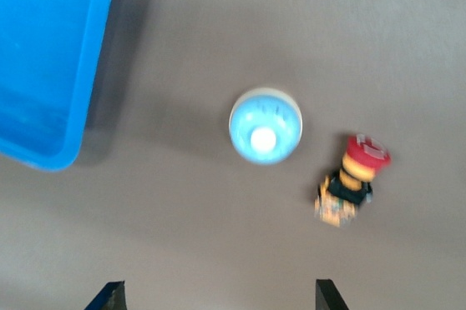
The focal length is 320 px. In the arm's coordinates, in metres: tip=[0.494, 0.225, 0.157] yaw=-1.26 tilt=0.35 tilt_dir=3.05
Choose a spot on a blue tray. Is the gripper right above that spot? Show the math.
Blue tray: pixel (40, 17)
Spot straight below the gripper: (252, 160)
Gap right in the picture: about -0.178 m
Gap up in the picture: about 0.126 m
Picture right, in the arm's axes = (cos(yaw), sin(yaw)) = (cos(-1.26), sin(-1.26)) = (0.306, -0.952)
Picture up, in the arm's axes = (-sin(yaw), cos(yaw)) = (0.952, 0.306)
Move = gap right * picture right + gap up * picture up = -0.178 * (0.306, -0.952) + 0.126 * (0.952, 0.306) = (0.065, 0.208) m
Target = tip + move = (0.494, 0.225) + (0.065, 0.208) = (0.559, 0.433) m
Length of the move = sqrt(0.065^2 + 0.208^2) = 0.218 m
Lined up (within 0.02 m)? 0.218 >= 0.02, so no
